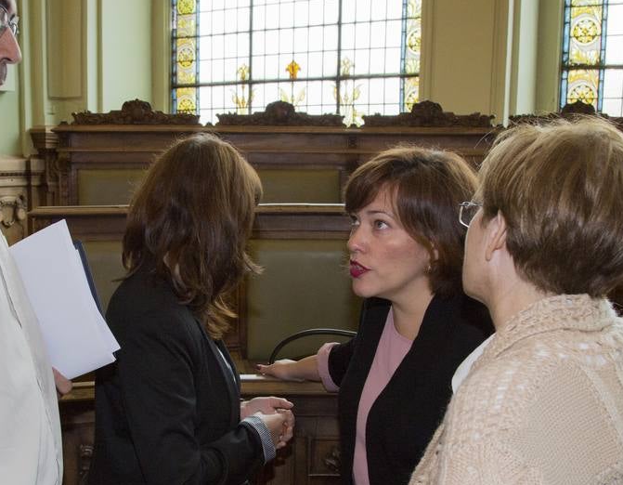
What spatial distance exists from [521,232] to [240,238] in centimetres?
58

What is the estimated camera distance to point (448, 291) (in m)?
1.55

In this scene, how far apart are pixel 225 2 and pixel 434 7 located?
91.3 inches

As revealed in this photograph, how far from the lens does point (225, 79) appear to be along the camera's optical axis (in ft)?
26.2

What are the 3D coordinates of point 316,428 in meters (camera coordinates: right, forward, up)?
(0.01, 2.00, -0.45)

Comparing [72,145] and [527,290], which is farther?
[72,145]

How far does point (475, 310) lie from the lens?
5.09 feet

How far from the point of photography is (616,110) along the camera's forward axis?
22.5ft

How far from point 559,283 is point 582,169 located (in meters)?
0.13

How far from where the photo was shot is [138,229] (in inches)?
56.4

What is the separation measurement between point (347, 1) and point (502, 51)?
1.83m

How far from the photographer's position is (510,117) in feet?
18.7

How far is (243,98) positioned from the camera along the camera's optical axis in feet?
26.0

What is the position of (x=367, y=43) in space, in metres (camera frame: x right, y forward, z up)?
(0.47, 7.53, 1.73)

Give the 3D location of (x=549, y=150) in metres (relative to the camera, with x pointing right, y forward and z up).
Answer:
(0.28, 1.02, 0.11)

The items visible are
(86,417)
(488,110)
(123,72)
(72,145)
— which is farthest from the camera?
(123,72)

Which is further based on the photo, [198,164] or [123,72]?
[123,72]

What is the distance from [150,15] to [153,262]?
7089 mm

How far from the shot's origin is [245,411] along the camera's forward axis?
1.61 m

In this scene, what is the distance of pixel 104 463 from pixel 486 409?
0.82 m

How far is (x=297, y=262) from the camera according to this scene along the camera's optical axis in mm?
2972

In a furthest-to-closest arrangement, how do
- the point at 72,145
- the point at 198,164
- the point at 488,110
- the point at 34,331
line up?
the point at 488,110 > the point at 72,145 > the point at 198,164 > the point at 34,331
